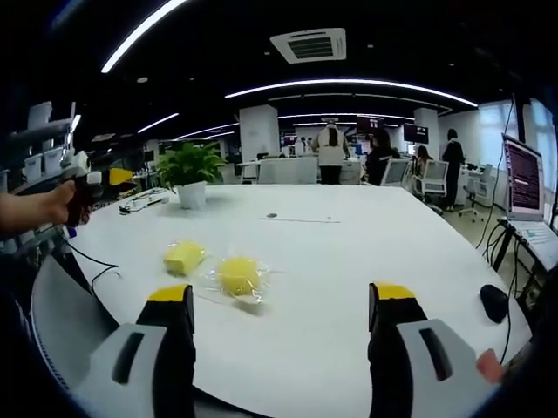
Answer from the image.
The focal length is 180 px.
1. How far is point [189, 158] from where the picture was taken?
Around 75.2 cm.
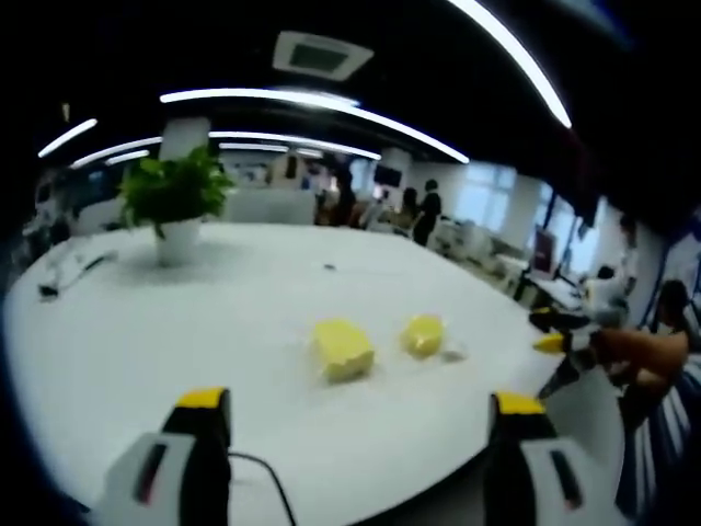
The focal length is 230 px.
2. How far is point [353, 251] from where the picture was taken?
Around 88.1 cm.
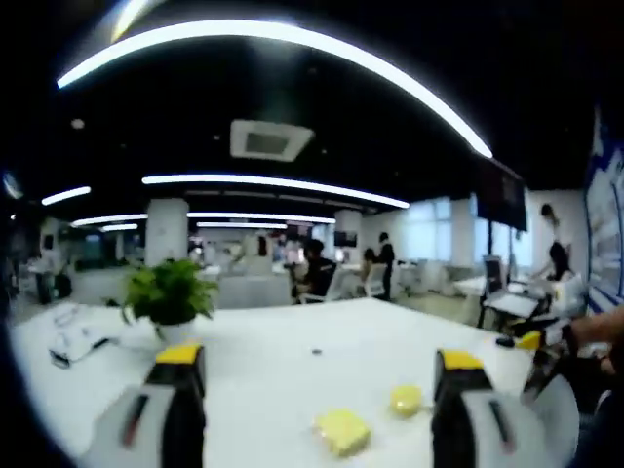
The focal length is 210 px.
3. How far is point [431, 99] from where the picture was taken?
Around 123.3 cm.
